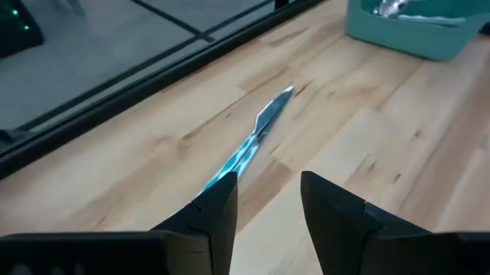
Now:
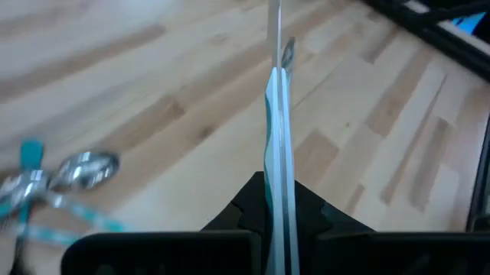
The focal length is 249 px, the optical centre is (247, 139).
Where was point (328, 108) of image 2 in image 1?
out of view
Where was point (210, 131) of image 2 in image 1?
out of view
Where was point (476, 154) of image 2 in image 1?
out of view
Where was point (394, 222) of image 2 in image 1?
out of view
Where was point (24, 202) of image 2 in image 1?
out of view
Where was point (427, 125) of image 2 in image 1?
out of view
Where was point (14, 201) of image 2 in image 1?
out of view
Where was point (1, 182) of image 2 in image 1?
out of view
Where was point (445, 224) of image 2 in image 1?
out of view
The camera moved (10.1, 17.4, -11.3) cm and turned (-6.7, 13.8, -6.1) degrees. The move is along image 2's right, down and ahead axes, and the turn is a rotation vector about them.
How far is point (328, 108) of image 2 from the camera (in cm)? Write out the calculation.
Same point in image 1: out of view, so can't triangulate
Depth by eye ≈ 38.7 cm
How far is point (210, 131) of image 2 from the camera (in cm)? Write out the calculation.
Same point in image 1: out of view, so can't triangulate
Depth by eye ≈ 31.2 cm
